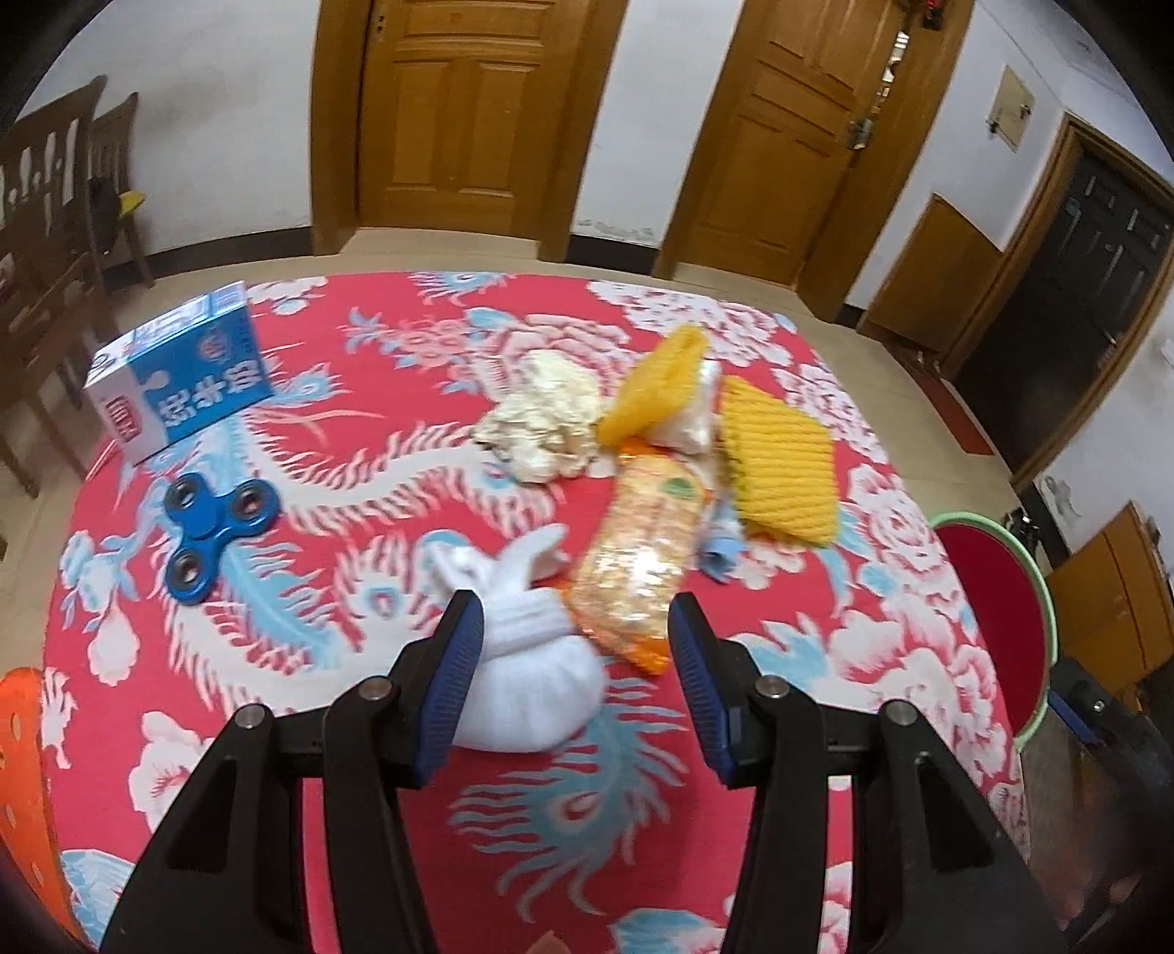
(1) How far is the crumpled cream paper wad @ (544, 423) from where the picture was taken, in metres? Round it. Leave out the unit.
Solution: 0.20
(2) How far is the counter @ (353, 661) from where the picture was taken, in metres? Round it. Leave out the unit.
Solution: 0.15
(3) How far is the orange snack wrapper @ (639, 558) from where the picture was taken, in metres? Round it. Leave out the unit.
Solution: 0.18
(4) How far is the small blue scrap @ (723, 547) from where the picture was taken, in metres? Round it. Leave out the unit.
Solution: 0.19
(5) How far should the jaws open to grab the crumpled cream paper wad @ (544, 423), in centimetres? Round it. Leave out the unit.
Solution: 5
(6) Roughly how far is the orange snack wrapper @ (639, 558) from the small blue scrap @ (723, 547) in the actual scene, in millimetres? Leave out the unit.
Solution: 42
